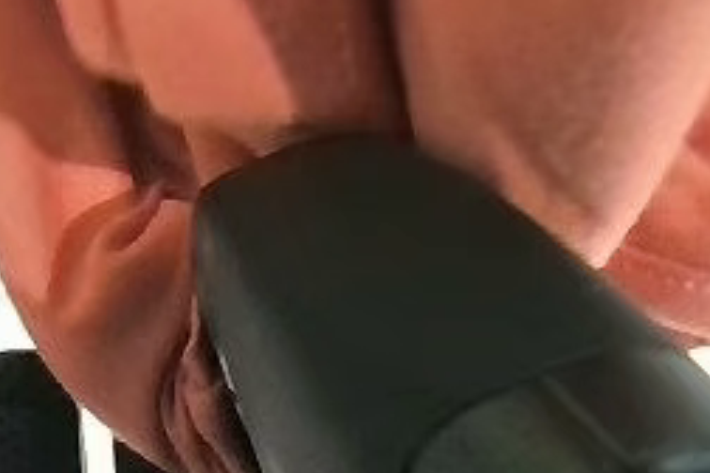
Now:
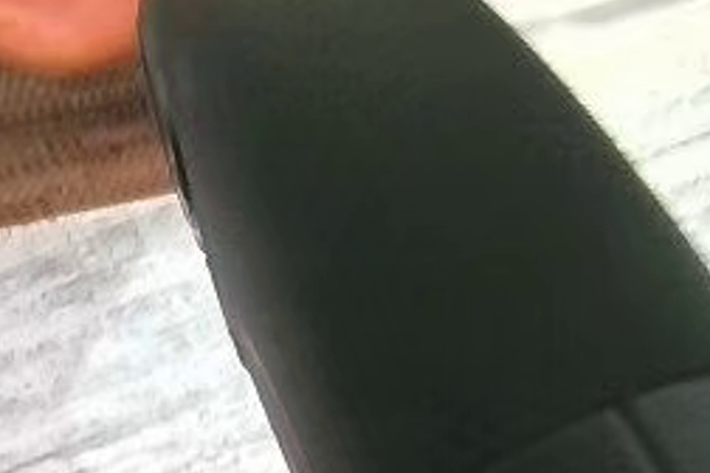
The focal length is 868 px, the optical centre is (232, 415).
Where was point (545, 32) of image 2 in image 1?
out of view
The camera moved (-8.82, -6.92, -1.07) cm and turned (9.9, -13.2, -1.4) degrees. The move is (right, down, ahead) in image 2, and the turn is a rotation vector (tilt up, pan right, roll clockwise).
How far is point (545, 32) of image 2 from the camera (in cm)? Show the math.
Match in image 1: out of view, so can't triangulate
Depth ≈ 49.0 cm
